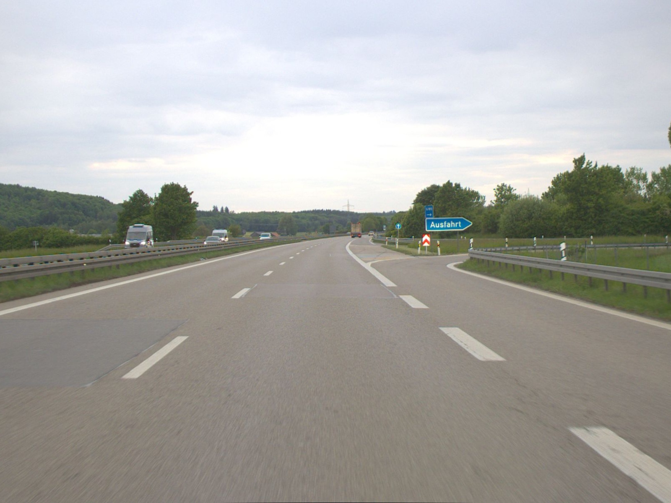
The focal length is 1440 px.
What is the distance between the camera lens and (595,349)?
61.8 feet

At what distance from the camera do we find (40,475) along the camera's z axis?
896cm

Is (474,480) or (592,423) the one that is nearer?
(474,480)

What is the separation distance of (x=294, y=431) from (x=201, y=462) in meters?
1.65

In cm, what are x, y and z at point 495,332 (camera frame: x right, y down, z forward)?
(245, 124, 2208)

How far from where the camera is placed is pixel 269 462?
31.5ft

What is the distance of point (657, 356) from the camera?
1790 centimetres

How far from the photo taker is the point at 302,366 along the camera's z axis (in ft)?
53.8

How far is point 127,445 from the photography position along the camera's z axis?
10.2m

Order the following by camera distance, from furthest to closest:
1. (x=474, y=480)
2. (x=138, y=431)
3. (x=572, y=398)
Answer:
(x=572, y=398) → (x=138, y=431) → (x=474, y=480)

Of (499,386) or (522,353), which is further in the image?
(522,353)

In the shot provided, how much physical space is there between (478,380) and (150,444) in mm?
5414

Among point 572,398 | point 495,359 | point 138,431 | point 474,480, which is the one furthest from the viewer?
point 495,359

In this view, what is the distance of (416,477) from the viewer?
29.7 feet

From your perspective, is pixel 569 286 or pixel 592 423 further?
pixel 569 286

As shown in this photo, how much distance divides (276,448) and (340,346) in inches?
365

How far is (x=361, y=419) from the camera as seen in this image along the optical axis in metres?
11.8

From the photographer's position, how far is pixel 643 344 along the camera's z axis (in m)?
19.7

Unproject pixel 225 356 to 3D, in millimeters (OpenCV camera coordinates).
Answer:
(-1354, 1280, 17667)

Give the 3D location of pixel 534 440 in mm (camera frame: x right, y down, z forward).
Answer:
(1481, 1393, 10672)

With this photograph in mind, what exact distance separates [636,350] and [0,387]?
28.2ft

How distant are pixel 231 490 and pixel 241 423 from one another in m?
2.93

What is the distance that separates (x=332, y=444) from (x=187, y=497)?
2.30 meters
